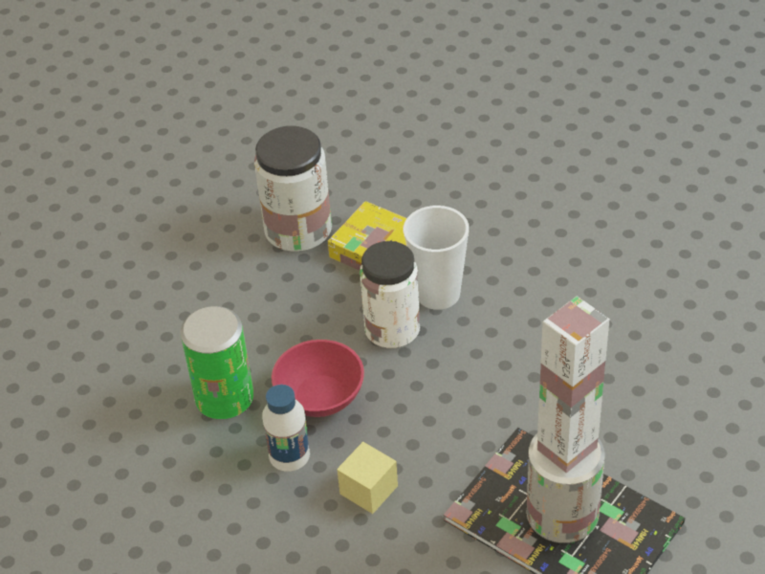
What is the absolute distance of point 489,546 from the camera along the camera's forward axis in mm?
1546

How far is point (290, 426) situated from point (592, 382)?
1.143 feet

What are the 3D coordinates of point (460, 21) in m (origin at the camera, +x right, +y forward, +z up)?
(0.111, 2.149, 0.378)

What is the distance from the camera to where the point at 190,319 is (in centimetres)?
161.7

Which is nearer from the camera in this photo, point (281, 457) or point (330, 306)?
point (281, 457)

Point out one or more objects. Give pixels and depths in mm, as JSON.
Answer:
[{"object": "jar", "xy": [293, 187], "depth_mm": 1766}, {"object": "cup", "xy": [438, 264], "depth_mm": 1706}]

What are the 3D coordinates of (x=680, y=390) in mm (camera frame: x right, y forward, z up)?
(330, 1674, -115)

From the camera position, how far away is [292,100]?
2047 millimetres

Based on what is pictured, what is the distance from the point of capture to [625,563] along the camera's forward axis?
4.967ft

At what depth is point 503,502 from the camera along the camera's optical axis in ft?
5.156

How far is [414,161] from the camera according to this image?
1953 millimetres

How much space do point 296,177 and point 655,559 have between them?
60.0 cm

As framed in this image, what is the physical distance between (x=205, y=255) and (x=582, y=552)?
614 mm

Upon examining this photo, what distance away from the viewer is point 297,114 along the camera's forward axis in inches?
79.82

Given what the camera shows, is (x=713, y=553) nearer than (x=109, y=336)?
Yes

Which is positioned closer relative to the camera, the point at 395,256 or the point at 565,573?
the point at 565,573

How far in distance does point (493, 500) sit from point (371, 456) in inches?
5.34

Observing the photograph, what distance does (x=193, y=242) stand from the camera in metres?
1.870
